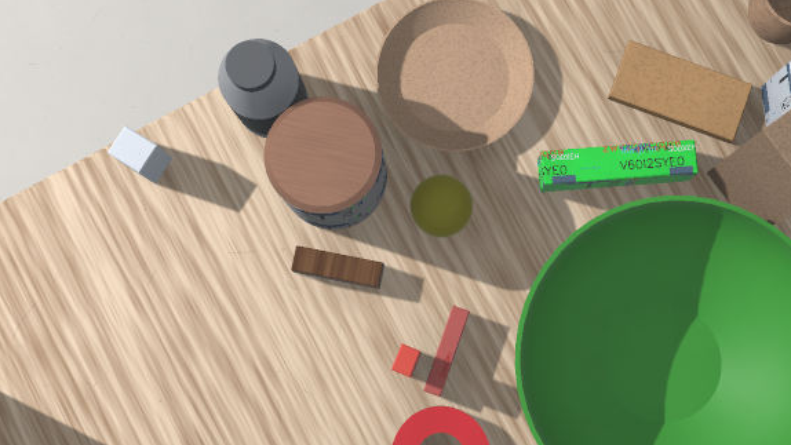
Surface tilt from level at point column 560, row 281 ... 55 deg
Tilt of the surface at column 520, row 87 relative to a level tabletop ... 42 deg
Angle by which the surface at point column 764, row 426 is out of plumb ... 48 deg
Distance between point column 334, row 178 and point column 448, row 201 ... 9.9 cm
